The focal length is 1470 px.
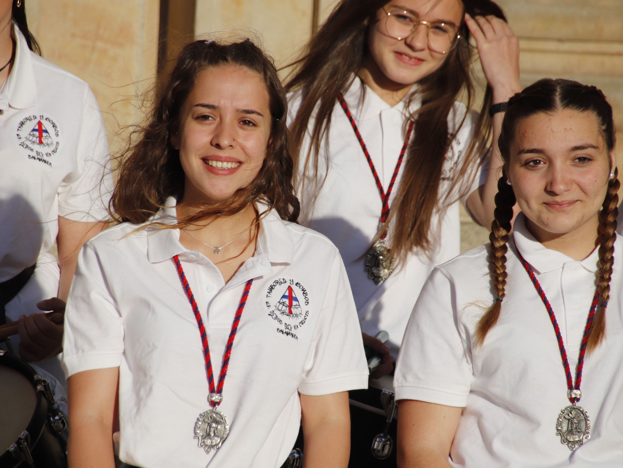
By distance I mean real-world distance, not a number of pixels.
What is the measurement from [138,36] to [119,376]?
5.50 meters

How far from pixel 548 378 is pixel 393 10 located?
114 inches

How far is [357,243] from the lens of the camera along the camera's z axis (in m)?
7.11

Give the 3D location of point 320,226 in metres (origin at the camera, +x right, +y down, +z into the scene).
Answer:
(0.05, -0.04, 7.17)

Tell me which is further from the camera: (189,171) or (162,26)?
(162,26)

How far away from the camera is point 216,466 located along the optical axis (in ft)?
15.0

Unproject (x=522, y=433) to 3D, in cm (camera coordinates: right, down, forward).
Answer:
(67, 64, 471)

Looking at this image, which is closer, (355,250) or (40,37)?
(355,250)

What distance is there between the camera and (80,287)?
4.99 meters

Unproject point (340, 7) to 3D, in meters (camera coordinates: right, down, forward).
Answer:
(0.15, -1.19, 7.78)

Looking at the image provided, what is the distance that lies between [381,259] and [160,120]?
1.61 metres

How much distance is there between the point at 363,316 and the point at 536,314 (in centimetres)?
198

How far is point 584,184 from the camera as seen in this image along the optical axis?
5.05 meters

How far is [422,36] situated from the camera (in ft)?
23.3

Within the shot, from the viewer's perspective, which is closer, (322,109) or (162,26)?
(322,109)

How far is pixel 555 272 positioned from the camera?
5.19m

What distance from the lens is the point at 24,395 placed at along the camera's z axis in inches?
201

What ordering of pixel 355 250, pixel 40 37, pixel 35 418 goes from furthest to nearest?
pixel 40 37
pixel 355 250
pixel 35 418

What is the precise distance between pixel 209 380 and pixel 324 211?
251cm

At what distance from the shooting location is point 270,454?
4785 millimetres

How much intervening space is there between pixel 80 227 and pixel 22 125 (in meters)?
0.66

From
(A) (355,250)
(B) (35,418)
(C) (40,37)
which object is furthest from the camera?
(C) (40,37)

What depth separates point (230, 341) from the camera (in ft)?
15.9
